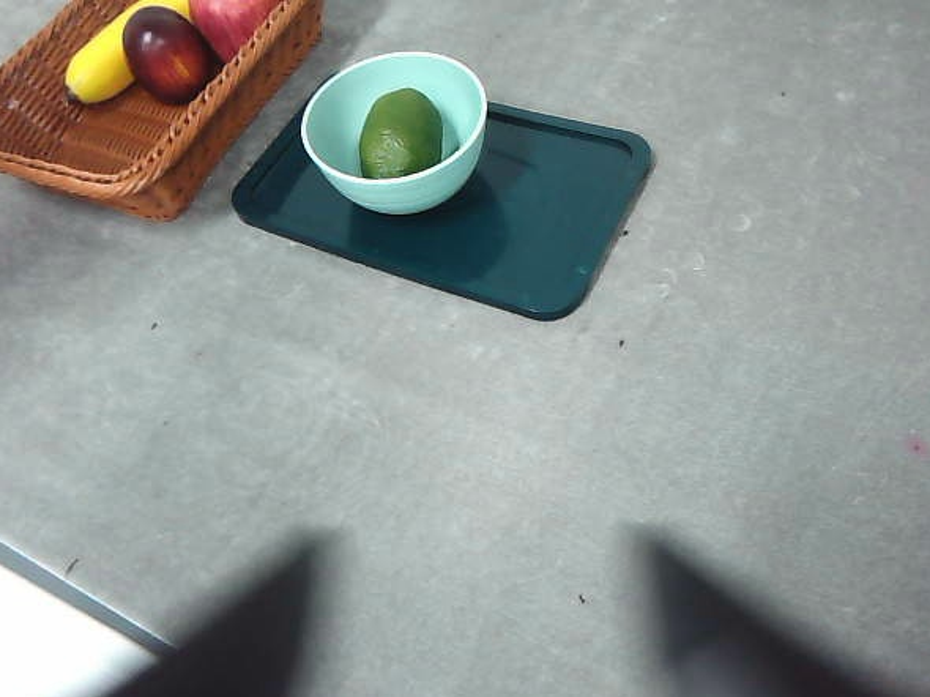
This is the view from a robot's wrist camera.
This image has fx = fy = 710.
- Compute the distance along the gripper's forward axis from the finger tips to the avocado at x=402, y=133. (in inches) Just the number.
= 14.7
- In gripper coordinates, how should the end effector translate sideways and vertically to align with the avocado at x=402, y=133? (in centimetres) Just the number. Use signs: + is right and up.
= -4.9, 5.2
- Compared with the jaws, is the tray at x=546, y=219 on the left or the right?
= right
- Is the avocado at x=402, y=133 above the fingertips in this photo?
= yes
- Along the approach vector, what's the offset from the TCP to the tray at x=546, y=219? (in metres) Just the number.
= 0.372
